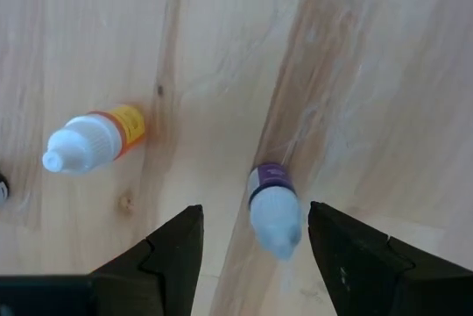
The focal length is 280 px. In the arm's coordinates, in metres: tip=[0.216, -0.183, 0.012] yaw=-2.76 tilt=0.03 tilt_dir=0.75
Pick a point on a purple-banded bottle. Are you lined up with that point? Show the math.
Purple-banded bottle: pixel (275, 206)
Going straight down, the gripper lands at: (253, 210)
Gap right in the picture ≈ 0.008 m
Gap up in the picture ≈ 0.006 m
Picture right, in the arm's axes = (cos(yaw), sin(yaw)) = (cos(-2.76), sin(-2.76)) = (-0.928, -0.372)
Picture up, in the arm's axes = (-sin(yaw), cos(yaw)) = (0.372, -0.928)
Move = gap right × picture right + gap up × picture up = 0.008 × (-0.928, -0.372) + 0.006 × (0.372, -0.928) = (-0.005, -0.009) m
Target = tip + move = (0.216, -0.183) + (-0.005, -0.009) = (0.211, -0.192) m
Distance to move = √((-0.005)² + (-0.009)²) = 0.010 m
Lined up (within 0.02 m)? 0.010 < 0.02, so yes
